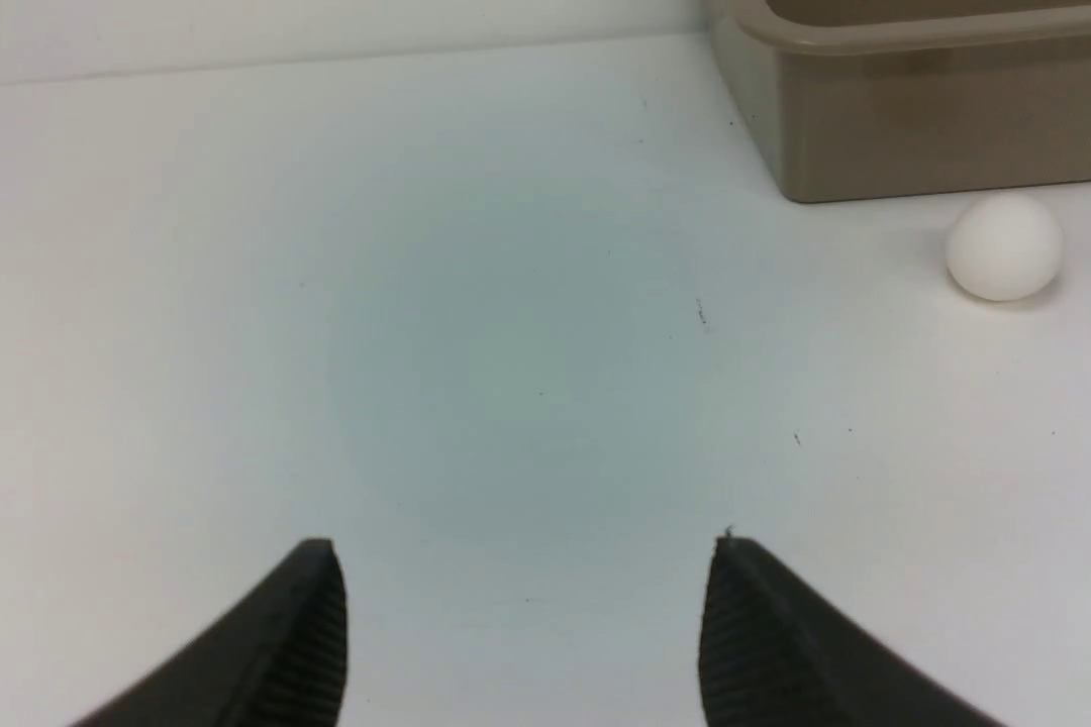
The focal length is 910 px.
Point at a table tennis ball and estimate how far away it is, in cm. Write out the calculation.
Pixel: (1005, 247)
Opposite edges: (1004, 193), (1004, 302)
Size in pixels = 302 − 193 = 109 px
Real size ≈ 4.1 cm
Distance = focal length × real size ÷ size in pixels = 910 × 4.1 ÷ 109 = 34.2 cm
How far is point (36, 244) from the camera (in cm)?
40.6
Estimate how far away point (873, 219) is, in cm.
40.1
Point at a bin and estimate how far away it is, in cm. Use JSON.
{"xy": [946, 132], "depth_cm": 38.2}
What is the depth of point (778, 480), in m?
0.296
